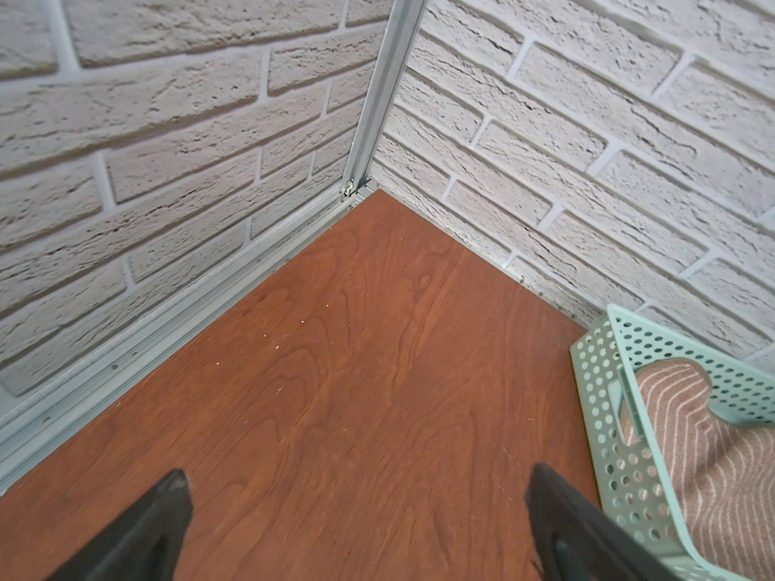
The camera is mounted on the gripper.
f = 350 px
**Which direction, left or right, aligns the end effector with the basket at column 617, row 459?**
Right

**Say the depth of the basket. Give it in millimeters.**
About 334 mm

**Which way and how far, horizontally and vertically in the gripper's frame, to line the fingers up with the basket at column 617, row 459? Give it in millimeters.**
Right 247 mm, then down 210 mm

